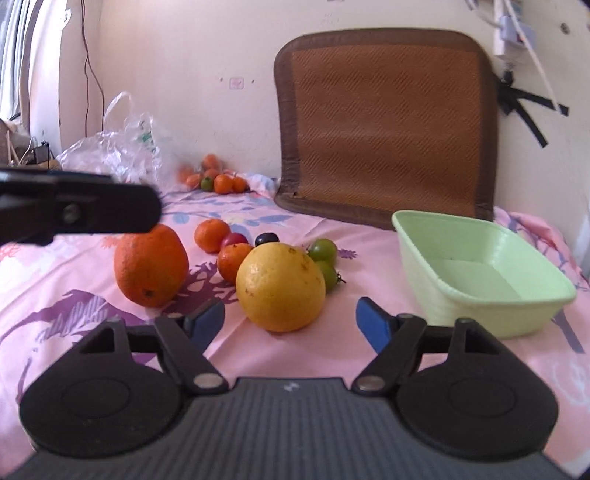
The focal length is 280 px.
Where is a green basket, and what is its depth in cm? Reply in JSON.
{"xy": [474, 268], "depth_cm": 27.7}
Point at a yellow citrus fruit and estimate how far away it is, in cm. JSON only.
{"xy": [279, 284], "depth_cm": 17.1}
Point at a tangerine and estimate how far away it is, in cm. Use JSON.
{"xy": [210, 234], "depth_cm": 28.5}
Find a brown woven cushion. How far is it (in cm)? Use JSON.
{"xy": [388, 115], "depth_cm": 40.0}
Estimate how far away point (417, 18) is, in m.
0.32
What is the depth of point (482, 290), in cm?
24.1
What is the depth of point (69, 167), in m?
0.43
